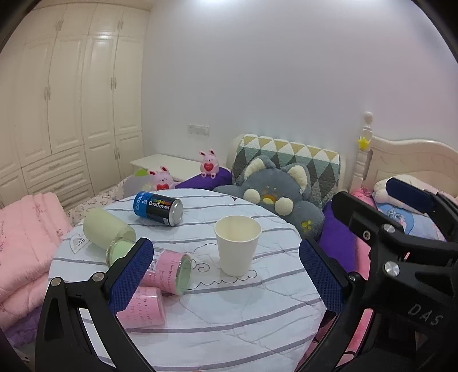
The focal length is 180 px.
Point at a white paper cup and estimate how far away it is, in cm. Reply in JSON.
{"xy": [237, 245], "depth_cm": 23.6}
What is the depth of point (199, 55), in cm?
122.1
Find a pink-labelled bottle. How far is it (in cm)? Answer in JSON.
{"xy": [168, 271], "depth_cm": 21.0}
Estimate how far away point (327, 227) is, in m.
0.630
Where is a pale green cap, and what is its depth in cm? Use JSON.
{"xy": [106, 229], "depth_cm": 26.8}
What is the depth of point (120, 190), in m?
1.290
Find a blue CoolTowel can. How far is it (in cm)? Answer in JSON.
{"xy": [158, 208], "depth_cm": 37.0}
